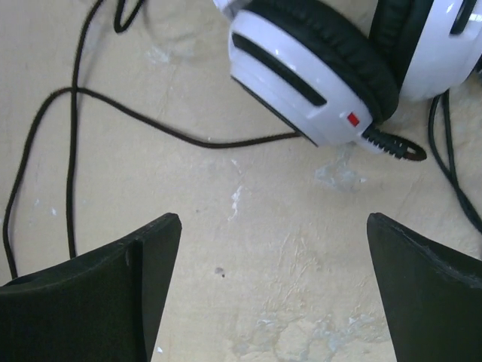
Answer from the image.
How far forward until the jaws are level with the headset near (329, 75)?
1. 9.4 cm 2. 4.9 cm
2
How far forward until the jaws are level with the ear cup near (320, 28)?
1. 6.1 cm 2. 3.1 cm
1
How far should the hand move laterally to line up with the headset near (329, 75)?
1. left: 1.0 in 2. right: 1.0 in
2
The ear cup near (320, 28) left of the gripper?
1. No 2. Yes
1
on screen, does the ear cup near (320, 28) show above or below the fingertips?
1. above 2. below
1
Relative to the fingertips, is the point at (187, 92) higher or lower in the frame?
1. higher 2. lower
1
